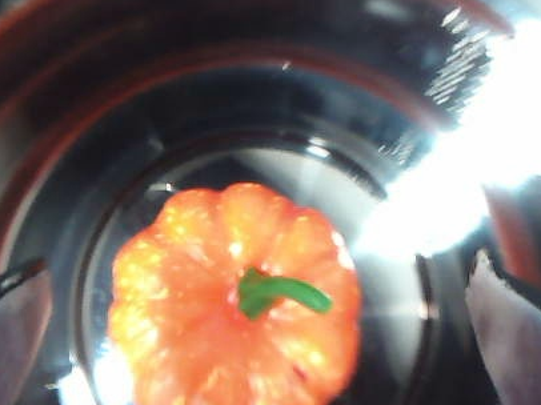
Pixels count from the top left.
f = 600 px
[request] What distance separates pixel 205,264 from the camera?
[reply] 18.1 centimetres.
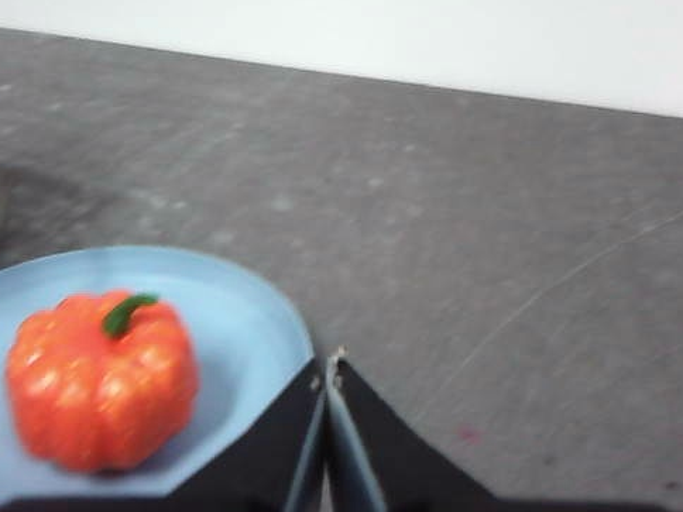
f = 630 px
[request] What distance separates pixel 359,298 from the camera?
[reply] 39.0 centimetres.
